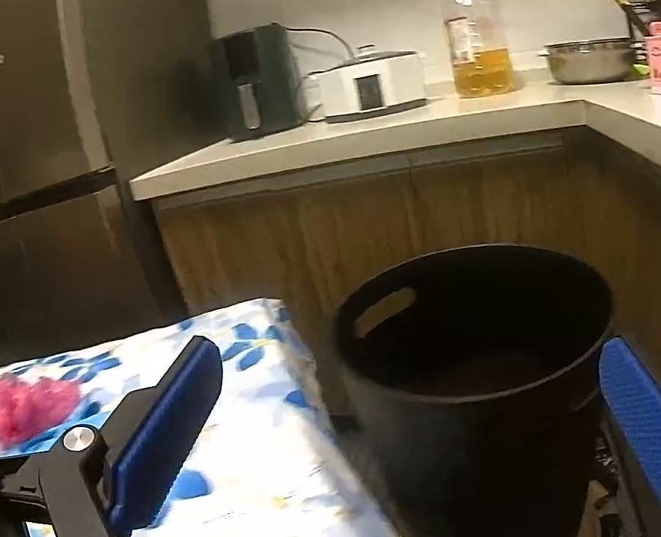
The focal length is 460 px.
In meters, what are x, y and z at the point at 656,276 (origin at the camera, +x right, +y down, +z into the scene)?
(0.452, 0.023, 0.529)

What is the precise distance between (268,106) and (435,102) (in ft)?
1.444

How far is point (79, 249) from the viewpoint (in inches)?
38.30

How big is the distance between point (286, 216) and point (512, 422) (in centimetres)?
75.4

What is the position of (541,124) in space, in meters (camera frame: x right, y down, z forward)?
(0.370, -0.253, 0.722)

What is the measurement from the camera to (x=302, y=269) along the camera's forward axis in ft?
3.245

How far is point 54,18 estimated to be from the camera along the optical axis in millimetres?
747

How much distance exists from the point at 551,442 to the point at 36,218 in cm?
115.5

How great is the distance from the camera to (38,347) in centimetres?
120.3

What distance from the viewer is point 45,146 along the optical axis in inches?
34.62

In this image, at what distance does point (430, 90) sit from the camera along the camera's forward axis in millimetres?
1244

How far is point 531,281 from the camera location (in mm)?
405

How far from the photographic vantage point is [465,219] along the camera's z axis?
85.4cm

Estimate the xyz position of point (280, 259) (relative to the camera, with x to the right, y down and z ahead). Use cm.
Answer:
(-10.8, -1.8, 99.2)

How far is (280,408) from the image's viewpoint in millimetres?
411

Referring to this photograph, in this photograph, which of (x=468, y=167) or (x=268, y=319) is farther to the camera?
(x=468, y=167)

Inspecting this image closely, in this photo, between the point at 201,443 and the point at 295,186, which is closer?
the point at 201,443

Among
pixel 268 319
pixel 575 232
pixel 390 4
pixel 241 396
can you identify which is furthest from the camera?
pixel 390 4

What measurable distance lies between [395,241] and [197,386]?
82.8 centimetres

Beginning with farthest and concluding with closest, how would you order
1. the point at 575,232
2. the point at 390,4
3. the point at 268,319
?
the point at 390,4, the point at 575,232, the point at 268,319

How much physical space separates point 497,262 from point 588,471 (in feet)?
0.713

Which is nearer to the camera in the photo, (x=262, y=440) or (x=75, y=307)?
(x=262, y=440)

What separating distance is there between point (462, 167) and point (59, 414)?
75.2 cm
